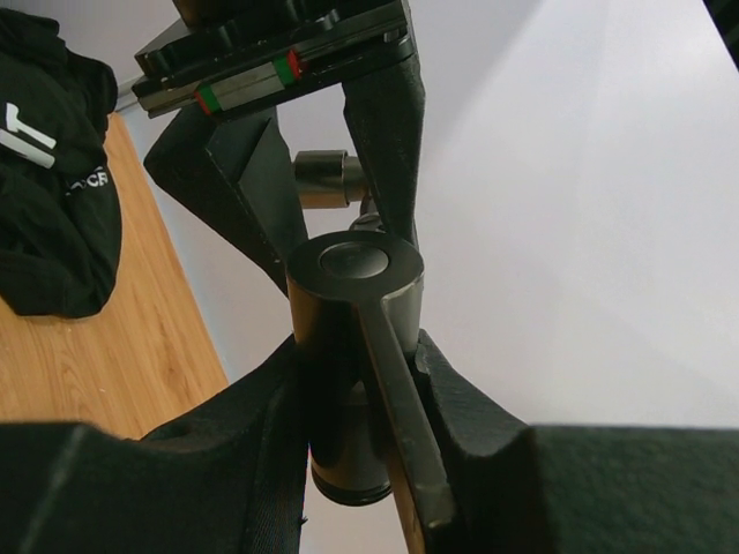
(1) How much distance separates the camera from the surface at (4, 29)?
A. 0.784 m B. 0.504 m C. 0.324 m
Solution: B
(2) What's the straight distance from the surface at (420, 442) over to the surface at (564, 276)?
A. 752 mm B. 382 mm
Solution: A
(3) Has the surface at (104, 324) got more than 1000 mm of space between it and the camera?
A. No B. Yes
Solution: A
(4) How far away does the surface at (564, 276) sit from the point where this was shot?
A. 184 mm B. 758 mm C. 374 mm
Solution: B
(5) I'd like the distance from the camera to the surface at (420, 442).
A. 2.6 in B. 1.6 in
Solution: A
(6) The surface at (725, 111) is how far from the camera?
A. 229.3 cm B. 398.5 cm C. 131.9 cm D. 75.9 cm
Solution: D
